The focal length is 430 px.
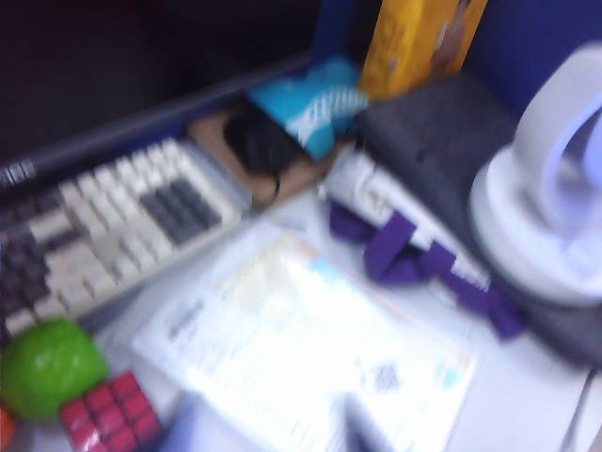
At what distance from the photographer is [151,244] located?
0.444m

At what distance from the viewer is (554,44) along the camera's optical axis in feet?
1.961

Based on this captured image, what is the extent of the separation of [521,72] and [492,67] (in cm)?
4.9

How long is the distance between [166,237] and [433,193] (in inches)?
12.15

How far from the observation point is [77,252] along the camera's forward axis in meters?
0.418

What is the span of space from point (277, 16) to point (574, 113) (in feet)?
0.895

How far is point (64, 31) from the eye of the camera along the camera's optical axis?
265 mm

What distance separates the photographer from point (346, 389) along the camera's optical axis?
41.3cm

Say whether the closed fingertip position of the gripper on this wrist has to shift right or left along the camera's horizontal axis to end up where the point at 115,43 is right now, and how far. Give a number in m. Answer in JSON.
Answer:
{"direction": "left", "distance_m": 0.124}

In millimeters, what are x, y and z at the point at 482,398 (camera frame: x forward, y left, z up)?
(443, -178, -177)

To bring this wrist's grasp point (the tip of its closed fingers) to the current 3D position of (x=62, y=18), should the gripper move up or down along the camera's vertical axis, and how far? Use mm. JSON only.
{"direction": "up", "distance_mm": 165}

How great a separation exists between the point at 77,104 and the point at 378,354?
0.349 metres

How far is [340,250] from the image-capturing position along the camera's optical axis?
20.92 inches

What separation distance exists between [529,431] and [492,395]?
4.6 centimetres

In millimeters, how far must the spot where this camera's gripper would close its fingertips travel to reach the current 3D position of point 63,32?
273

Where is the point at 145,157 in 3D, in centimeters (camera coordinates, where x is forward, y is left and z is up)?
(49.5, 18.9, 8.0)

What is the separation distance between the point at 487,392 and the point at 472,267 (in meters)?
0.133

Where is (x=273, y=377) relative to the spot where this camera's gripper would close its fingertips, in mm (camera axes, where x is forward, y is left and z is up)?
(315, 25, -106)

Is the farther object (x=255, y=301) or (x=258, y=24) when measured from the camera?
(x=255, y=301)

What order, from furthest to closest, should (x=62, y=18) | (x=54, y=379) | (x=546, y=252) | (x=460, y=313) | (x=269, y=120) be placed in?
(x=269, y=120)
(x=460, y=313)
(x=546, y=252)
(x=54, y=379)
(x=62, y=18)

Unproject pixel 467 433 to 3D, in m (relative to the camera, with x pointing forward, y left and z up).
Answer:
(0.418, -0.155, -0.201)

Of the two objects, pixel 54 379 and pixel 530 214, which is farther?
pixel 530 214

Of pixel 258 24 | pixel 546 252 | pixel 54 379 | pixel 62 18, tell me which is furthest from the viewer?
pixel 546 252

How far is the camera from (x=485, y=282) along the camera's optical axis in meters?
0.488

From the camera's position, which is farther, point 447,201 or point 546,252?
point 447,201

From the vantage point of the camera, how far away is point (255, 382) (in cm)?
40.4

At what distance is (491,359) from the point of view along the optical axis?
1.555 ft
